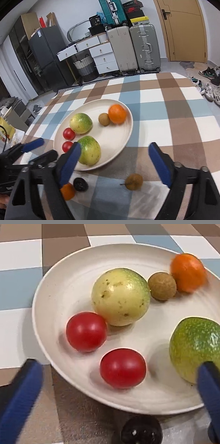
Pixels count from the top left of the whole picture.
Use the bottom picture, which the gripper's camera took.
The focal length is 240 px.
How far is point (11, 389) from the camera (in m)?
0.078
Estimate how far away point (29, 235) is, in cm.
31.4
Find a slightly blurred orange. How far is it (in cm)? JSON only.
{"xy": [188, 273], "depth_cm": 23.3}
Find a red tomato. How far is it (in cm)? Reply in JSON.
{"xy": [123, 368], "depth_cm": 15.6}
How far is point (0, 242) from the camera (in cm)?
29.5
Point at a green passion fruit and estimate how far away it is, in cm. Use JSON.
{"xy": [201, 349], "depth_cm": 15.3}
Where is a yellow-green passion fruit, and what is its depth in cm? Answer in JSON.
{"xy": [120, 302], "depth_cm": 18.1}
